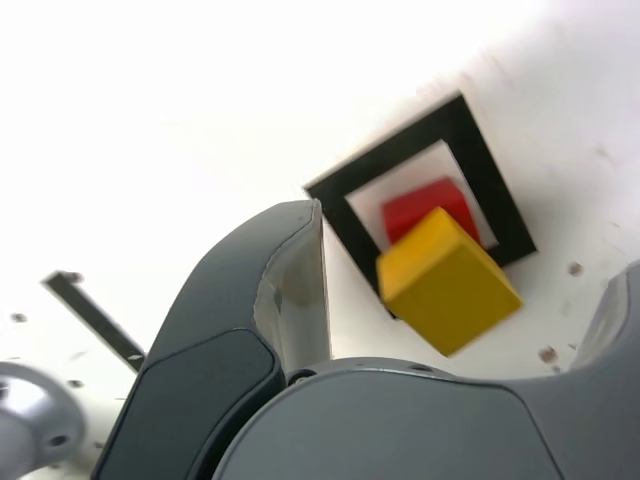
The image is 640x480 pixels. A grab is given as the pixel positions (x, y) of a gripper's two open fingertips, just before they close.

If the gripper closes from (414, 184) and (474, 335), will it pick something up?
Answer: Yes

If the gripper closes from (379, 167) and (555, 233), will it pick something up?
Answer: No

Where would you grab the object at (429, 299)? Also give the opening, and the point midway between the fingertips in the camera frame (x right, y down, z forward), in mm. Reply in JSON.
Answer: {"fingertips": [[368, 296], [514, 239]], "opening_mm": 73, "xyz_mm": [59, 14, 188]}

